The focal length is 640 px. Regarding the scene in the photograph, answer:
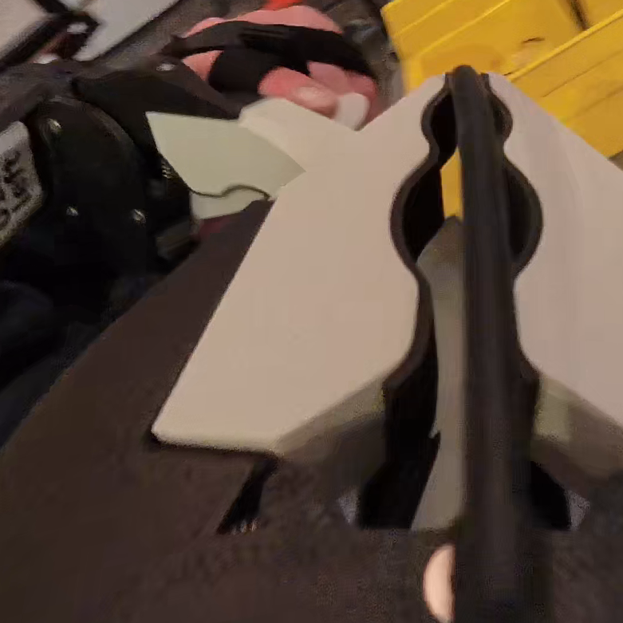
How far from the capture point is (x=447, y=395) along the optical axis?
15.29 inches

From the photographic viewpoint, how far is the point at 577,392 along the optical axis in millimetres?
68

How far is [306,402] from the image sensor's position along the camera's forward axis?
73 millimetres

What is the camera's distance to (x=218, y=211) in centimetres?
24.8

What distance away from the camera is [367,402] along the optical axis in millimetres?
73

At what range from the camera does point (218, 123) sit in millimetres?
189
